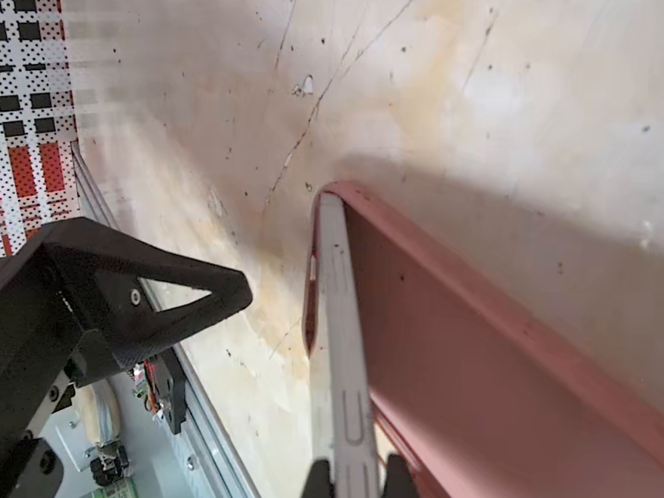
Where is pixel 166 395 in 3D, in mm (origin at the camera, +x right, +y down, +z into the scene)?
(-137, 113, 441)

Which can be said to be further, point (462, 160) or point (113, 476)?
point (113, 476)

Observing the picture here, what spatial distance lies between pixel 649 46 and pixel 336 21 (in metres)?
0.10

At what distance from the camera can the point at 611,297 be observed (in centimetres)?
10.0

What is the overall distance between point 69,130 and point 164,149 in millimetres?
415

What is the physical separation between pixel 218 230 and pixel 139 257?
8.3cm

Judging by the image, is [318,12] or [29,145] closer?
[318,12]

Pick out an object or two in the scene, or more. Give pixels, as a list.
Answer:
- case [557, 427]

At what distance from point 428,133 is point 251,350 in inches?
7.15

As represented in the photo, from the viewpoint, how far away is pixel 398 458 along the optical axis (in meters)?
0.09

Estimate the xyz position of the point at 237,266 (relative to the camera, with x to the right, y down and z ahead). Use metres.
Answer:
(-0.049, 0.008, 0.273)

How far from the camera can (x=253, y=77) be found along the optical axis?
208 mm

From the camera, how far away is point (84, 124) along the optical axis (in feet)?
1.84

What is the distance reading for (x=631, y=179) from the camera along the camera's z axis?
90 millimetres

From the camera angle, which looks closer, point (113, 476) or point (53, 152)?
point (53, 152)

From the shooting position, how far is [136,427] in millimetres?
661

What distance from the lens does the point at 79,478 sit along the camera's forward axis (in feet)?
3.24

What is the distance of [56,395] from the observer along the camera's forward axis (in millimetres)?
223
